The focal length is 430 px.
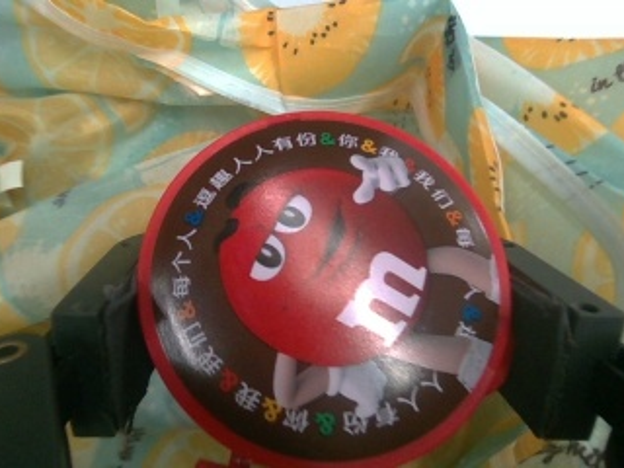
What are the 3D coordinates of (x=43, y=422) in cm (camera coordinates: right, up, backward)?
(-3.2, -2.2, -4.7)

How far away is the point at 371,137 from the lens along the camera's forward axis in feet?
0.231

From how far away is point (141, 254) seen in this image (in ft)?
0.208

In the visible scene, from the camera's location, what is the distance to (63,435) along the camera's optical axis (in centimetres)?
4.8

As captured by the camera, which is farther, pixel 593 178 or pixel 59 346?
pixel 593 178

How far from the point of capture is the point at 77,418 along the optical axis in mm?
64

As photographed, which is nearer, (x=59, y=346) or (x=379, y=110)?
(x=59, y=346)

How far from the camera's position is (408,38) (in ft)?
0.374

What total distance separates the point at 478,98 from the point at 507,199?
0.084 ft

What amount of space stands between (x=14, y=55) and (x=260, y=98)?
0.275 feet

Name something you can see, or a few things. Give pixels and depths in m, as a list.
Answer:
- tin [320, 283]: 0.061 m

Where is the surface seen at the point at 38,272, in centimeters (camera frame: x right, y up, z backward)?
(-6.7, -0.9, -9.7)

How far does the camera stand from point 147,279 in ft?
0.201

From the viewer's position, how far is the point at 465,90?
107 mm

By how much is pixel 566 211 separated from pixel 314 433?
0.263ft

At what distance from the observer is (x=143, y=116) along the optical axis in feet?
0.477

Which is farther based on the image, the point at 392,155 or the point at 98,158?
the point at 98,158

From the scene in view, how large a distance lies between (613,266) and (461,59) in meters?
0.058
